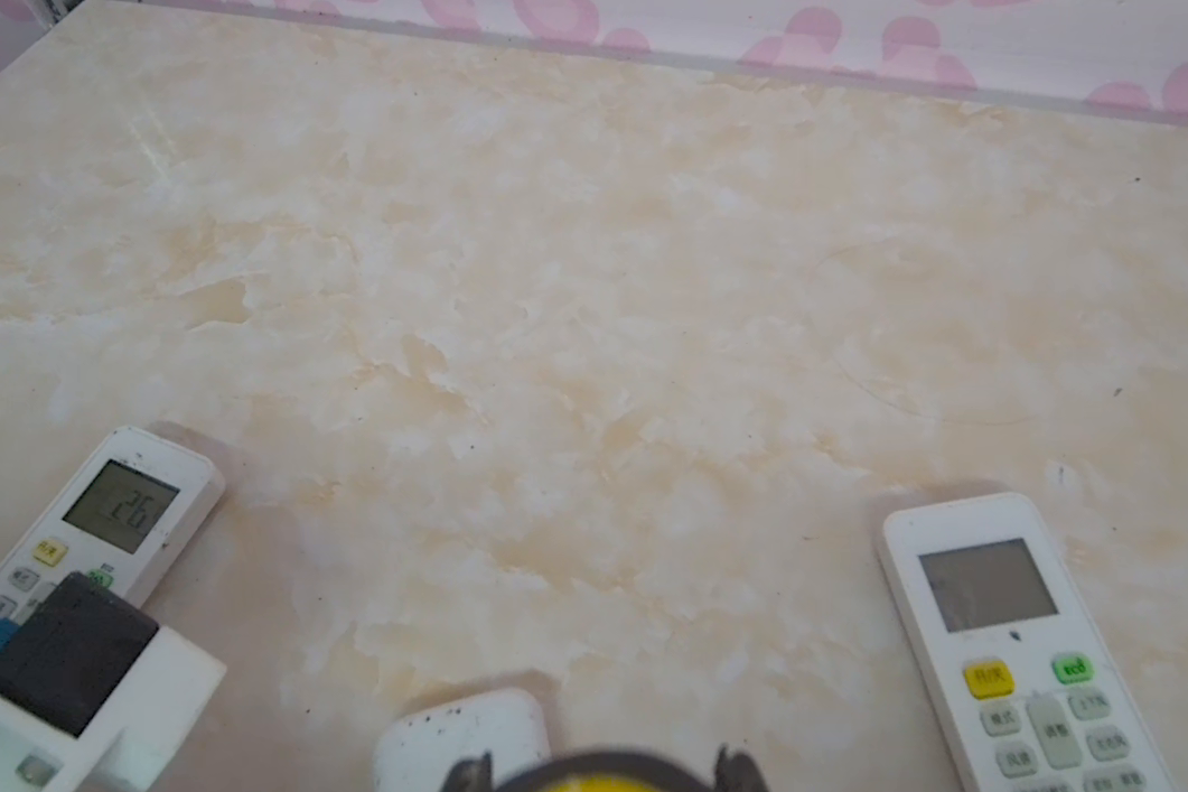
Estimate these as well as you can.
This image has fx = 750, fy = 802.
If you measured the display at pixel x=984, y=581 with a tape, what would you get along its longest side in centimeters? Tip to tip, the display at pixel x=984, y=581 measures about 3.6 cm.
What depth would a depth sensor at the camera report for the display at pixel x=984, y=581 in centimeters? The display at pixel x=984, y=581 appears at a camera distance of 24.9 cm.
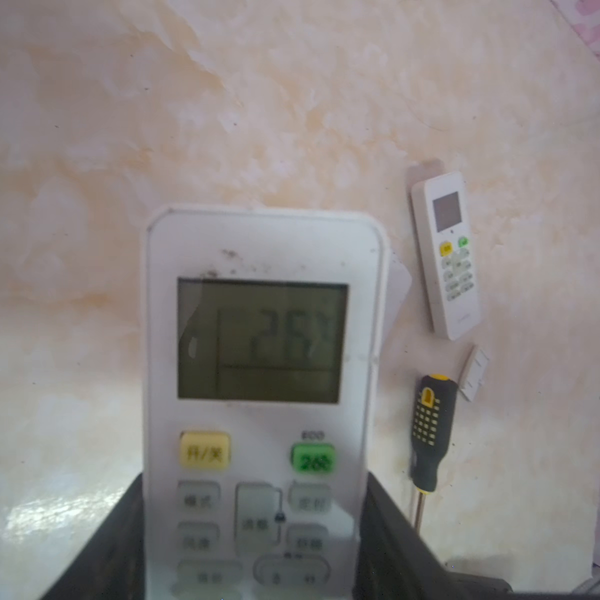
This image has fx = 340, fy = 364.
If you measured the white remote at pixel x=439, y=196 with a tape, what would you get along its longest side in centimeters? Tip to tip, the white remote at pixel x=439, y=196 measures about 13.0 cm.
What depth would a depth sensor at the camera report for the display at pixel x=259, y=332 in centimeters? The display at pixel x=259, y=332 appears at a camera distance of 7.6 cm.
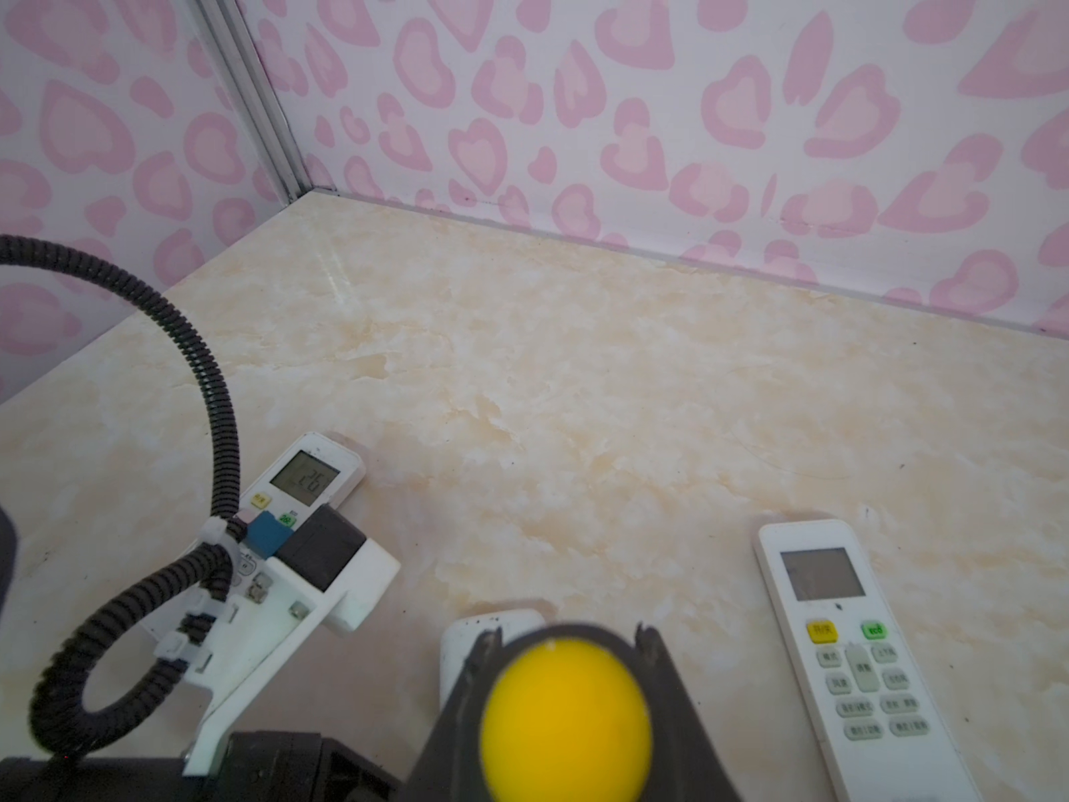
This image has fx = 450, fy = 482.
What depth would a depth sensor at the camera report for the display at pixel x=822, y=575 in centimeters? The display at pixel x=822, y=575 appears at a camera distance of 24.4 cm.
